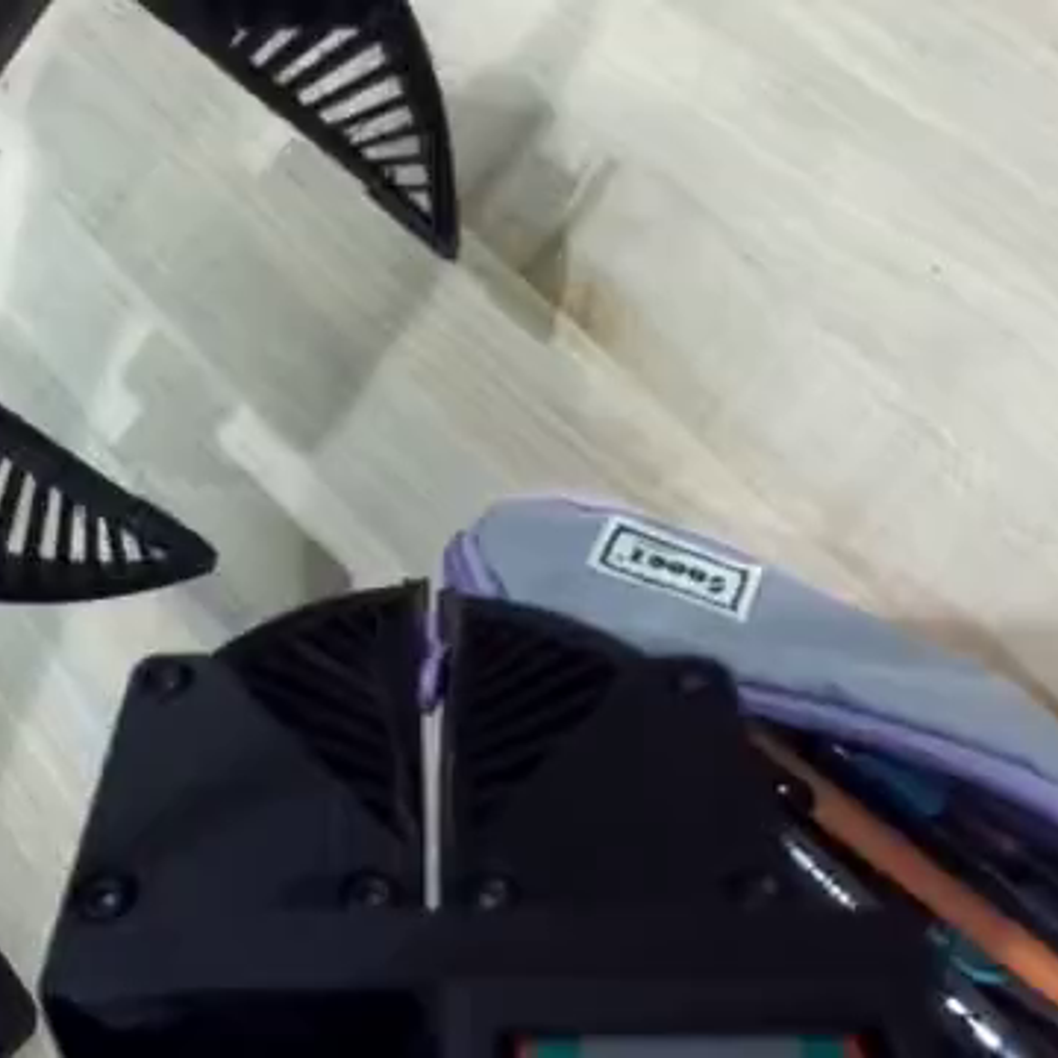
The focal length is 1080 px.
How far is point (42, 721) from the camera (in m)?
0.377
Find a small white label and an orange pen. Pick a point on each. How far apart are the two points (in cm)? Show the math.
Small white label: pixel (639, 556), depth ≈ 25.9 cm
Orange pen: pixel (862, 833), depth ≈ 25.3 cm
Difference across the image ≈ 8.3 cm
Depth difference = 25.9 - 25.3 = 0.6 cm
Distance = √(difference across the image² + depth difference²) = √(8.3² + 0.6²) = 8.3 cm
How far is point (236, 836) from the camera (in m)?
0.118
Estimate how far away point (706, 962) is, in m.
0.098
